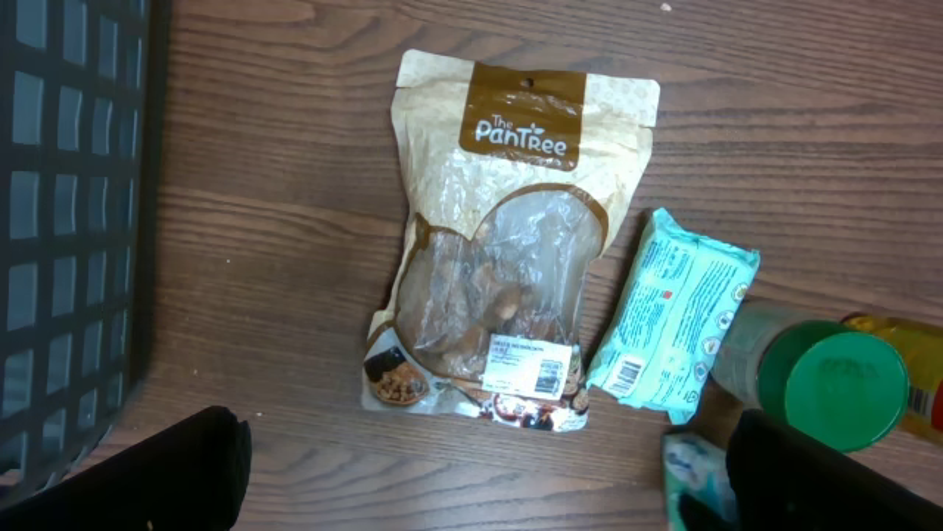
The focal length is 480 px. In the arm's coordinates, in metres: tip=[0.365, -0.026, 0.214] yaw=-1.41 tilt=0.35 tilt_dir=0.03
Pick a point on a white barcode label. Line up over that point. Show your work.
White barcode label: pixel (528, 363)
Going straight down, the gripper lands at: (455, 290)
Gap right in the picture ≈ 0.043 m
Gap up in the picture ≈ -0.043 m
Picture right, in the arm's axes = (cos(yaw), sin(yaw)) = (cos(-1.41), sin(-1.41)) = (0.160, -0.987)
Picture up, in the arm's axes = (-sin(yaw), cos(yaw)) = (0.987, 0.160)
Move = gap right · picture right + gap up · picture up = 0.043 · (0.160, -0.987) + (-0.043) · (0.987, 0.160) = (-0.036, -0.049) m
New position = tip + move = (0.365, -0.026) + (-0.036, -0.049) = (0.329, -0.075) m
Length of the move = √((-0.036)² + (-0.049)²) = 0.061 m
Lined up already (within 0.02 m)? 0.061 ≥ 0.02, so no
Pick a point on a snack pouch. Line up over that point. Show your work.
Snack pouch: pixel (525, 142)
Going straight down, the gripper lands at: (455, 290)
Gap right in the picture ≈ 0.038 m
Gap up in the picture ≈ 0.086 m
Picture right, in the arm's axes = (cos(yaw), sin(yaw)) = (cos(-1.41), sin(-1.41)) = (0.160, -0.987)
Picture up, in the arm's axes = (-sin(yaw), cos(yaw)) = (0.987, 0.160)
Move = gap right · picture right + gap up · picture up = 0.038 · (0.160, -0.987) + 0.086 · (0.987, 0.160) = (0.091, -0.024) m
New position = tip + move = (0.365, -0.026) + (0.091, -0.024) = (0.456, -0.050) m
Length of the move = √(0.091² + (-0.024)²) = 0.094 m
Lined up already (within 0.02 m)? 0.094 ≥ 0.02, so no
